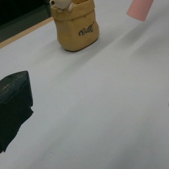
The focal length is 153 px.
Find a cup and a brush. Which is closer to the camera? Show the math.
Cup: at (75, 25), depth ~ 26.0 cm
Brush: at (140, 8), depth ~ 22.3 cm
Depths: 22.3 < 26.0
Answer: brush
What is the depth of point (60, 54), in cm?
29.9
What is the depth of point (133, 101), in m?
0.18
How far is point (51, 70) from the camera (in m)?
0.26
